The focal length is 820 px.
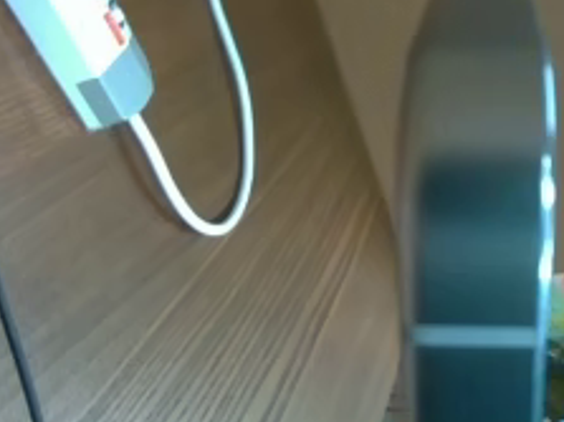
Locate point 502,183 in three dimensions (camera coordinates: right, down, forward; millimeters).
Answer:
(14, -2, 53)

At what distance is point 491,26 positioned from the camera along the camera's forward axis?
0.060 m

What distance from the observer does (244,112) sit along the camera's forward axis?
2.214 ft

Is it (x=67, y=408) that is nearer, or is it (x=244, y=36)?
(x=67, y=408)

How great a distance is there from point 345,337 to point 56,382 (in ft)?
1.207

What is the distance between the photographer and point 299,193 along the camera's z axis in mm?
744

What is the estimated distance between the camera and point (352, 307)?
0.798 meters

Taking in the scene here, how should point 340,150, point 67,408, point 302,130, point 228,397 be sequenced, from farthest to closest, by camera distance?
point 340,150, point 302,130, point 228,397, point 67,408

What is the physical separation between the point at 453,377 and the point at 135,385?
17.78 inches

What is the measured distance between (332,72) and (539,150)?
33.03 inches

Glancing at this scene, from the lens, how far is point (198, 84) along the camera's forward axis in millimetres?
626

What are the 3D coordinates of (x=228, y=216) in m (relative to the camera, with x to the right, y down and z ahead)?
(-0.035, 0.004, 0.621)

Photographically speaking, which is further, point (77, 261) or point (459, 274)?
point (77, 261)

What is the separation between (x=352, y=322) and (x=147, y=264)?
31.4 centimetres

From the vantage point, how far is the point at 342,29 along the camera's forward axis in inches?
34.79

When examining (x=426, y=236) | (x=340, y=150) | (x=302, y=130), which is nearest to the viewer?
(x=426, y=236)

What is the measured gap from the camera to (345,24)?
0.880 meters

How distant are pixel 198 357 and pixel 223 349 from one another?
33 mm

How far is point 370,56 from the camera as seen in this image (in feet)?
2.915

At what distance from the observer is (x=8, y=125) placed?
0.449 meters

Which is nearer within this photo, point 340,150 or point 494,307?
point 494,307

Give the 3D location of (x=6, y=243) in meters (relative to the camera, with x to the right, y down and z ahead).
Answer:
(-0.127, 0.017, 0.429)

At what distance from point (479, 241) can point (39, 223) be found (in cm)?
42.0
